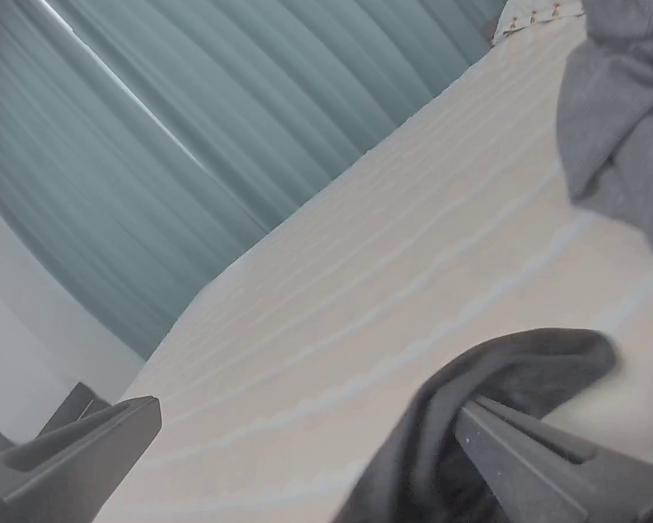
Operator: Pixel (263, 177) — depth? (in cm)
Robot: 134.9 centimetres
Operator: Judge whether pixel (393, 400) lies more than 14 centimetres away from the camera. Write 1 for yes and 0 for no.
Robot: 1
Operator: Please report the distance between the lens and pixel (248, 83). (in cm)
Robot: 114.3 centimetres
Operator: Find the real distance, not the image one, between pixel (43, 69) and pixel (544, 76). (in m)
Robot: 2.175 metres
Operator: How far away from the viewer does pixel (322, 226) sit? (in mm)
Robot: 690 millimetres
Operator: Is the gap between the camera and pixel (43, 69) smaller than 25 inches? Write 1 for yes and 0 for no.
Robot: 0
